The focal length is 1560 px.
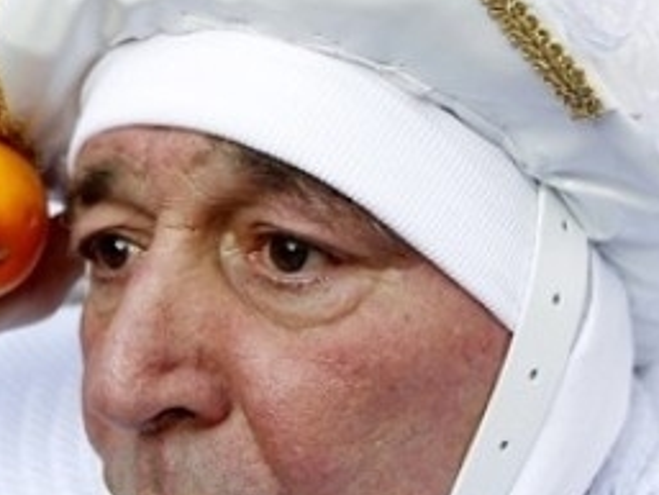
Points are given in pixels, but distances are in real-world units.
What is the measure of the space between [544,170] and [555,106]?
0.24ft

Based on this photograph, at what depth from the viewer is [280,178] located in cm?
114

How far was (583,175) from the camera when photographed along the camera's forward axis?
1.18m

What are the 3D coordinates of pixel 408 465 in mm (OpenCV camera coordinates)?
(57, 158, 1152)

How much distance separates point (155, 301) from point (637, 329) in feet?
1.42

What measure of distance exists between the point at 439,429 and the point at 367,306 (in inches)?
4.1

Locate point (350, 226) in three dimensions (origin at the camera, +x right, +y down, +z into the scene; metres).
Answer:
(0.01, -0.02, 1.14)

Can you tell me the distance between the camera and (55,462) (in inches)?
58.8

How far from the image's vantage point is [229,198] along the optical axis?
1.15 metres

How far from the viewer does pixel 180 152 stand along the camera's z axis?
1.16 m

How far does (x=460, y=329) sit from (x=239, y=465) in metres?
0.19

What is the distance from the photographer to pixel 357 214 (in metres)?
1.14

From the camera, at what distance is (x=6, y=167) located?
4.22ft

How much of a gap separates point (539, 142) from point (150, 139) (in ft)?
0.95

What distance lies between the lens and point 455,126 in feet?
3.81

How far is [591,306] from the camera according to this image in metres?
1.22

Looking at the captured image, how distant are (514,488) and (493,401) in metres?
0.07

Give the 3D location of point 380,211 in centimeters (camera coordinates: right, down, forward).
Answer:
(4, -3, 112)

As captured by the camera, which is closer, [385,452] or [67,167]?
[385,452]
